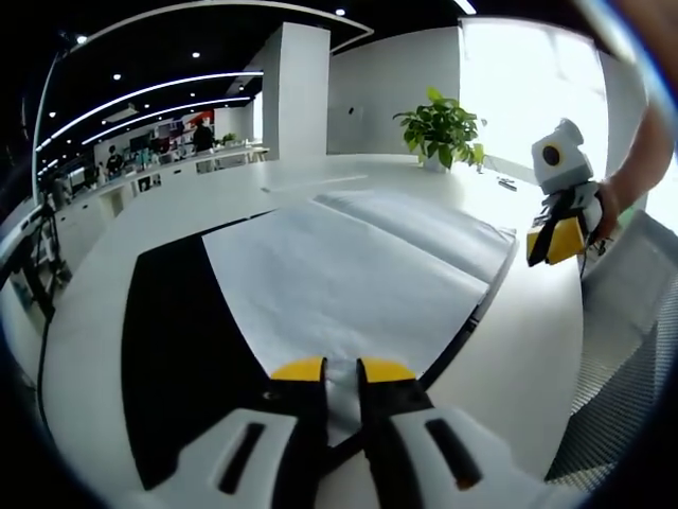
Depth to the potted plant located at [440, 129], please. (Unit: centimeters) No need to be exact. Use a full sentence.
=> The potted plant located at [440, 129] sits 72 centimeters from the camera.
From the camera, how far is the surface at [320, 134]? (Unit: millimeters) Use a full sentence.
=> From the lens, the surface at [320, 134] is about 2769 millimeters away.
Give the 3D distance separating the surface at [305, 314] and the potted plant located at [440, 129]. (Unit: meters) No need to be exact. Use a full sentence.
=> The potted plant located at [440, 129] lies at a distance from the surface at [305, 314] of about 0.87 meters.
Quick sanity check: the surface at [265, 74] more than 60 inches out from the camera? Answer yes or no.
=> Yes
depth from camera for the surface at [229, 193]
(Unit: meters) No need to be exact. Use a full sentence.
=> The estimated depth of the surface at [229, 193] from the camera is 0.47 meters.
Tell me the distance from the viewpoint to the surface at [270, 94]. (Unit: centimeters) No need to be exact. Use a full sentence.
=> The depth of the surface at [270, 94] is 228 centimeters.
